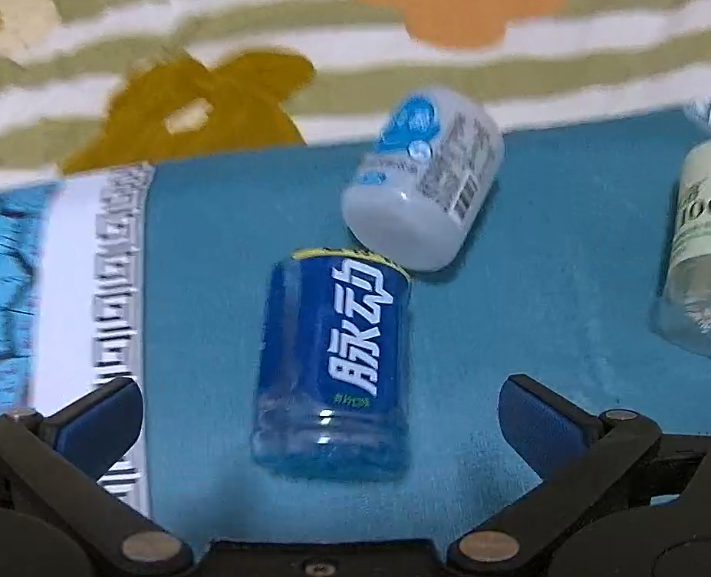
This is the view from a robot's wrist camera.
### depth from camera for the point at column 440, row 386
270 millimetres

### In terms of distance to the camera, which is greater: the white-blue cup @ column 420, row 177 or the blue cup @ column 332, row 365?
The white-blue cup

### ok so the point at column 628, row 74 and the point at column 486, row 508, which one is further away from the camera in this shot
The point at column 628, row 74

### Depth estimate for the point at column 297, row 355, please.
212 millimetres

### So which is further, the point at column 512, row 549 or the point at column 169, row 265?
The point at column 169, row 265

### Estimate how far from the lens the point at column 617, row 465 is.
81 millimetres

